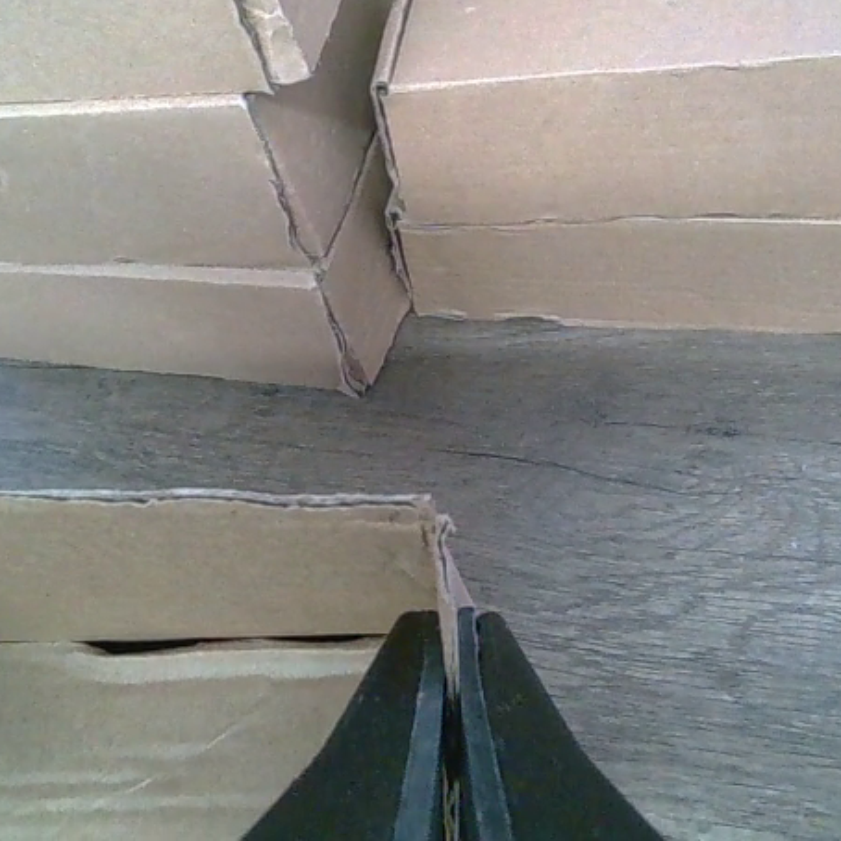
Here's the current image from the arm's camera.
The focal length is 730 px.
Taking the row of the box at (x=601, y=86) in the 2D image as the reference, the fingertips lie below it.
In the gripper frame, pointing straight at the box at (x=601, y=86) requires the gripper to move up.
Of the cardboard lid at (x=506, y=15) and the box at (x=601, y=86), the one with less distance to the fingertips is the box.
